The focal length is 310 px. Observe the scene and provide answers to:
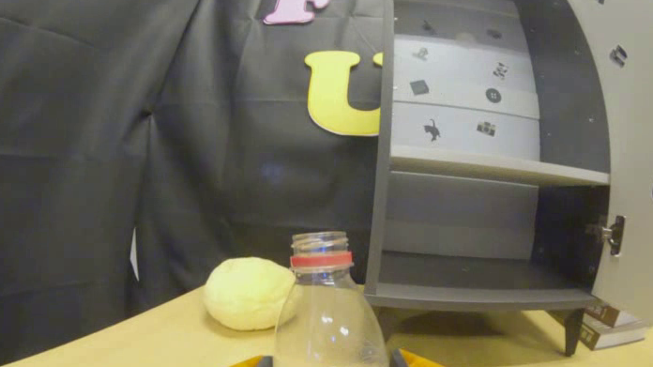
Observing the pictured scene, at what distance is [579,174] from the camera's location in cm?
31.8

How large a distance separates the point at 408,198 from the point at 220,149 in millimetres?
604

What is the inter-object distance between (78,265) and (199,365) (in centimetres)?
59.4

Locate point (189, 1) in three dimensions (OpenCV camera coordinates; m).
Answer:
(-0.577, -0.897, 0.959)

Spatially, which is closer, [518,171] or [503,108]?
[518,171]

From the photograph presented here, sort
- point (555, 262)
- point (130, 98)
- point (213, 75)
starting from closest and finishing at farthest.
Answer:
point (555, 262), point (130, 98), point (213, 75)

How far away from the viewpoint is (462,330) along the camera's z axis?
0.46 meters

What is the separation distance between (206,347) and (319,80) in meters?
0.84

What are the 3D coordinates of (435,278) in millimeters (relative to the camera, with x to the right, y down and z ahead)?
(177, 171, 438)

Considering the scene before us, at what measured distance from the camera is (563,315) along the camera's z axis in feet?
1.07

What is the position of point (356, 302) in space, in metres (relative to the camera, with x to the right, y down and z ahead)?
(0.014, 0.063, 0.130)

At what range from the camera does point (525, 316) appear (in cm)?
49.3

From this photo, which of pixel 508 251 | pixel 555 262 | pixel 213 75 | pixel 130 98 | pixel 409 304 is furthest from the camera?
pixel 213 75

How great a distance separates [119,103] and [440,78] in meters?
0.93

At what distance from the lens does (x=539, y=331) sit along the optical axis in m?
0.41

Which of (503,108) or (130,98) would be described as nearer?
(503,108)

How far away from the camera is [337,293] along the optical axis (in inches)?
5.07

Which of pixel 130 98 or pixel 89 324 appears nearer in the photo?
pixel 89 324

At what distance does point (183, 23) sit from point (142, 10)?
22.3cm

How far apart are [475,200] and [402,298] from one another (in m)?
0.36

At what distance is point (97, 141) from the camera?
0.69m

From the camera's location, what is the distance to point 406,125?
0.67 m

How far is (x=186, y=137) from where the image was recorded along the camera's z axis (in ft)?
2.95
